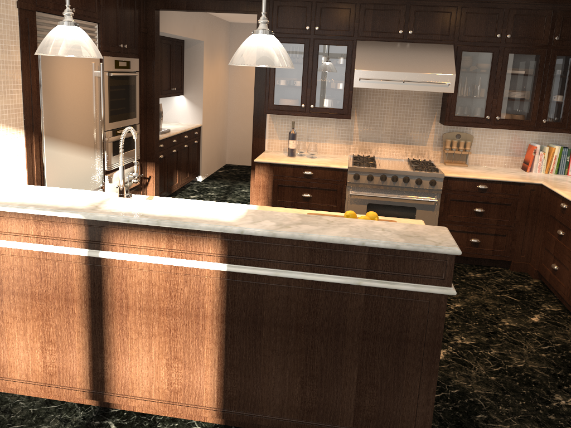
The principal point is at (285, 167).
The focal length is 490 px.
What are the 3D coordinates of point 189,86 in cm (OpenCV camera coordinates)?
(-147, -125, 756)

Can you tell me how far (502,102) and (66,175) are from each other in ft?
13.4

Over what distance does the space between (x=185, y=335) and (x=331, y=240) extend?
0.87 m

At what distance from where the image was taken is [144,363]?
96.0 inches

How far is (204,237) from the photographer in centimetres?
226

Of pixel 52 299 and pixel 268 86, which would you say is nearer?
pixel 52 299

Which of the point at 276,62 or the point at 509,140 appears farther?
the point at 509,140

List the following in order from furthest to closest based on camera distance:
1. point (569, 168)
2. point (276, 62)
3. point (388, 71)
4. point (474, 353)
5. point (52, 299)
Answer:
point (569, 168) → point (388, 71) → point (474, 353) → point (52, 299) → point (276, 62)

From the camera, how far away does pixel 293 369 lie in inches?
91.8

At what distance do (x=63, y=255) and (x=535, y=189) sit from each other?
4.09 metres

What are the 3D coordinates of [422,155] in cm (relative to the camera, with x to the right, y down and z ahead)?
(148, -13, 531)

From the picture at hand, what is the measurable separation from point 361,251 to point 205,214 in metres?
0.76

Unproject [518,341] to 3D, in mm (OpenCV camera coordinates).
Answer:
(1648, 1235, 3484)

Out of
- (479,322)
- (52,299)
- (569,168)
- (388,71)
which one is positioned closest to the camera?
(52,299)

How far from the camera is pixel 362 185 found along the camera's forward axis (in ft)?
15.8

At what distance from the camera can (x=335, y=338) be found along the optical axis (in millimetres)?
2272

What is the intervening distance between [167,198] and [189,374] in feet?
4.14

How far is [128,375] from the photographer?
2465 mm

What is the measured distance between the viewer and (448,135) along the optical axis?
5172 mm

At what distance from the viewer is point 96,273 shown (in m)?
2.38

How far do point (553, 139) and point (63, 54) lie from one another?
4722 millimetres

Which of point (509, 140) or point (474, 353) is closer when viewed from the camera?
point (474, 353)

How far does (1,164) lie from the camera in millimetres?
3370
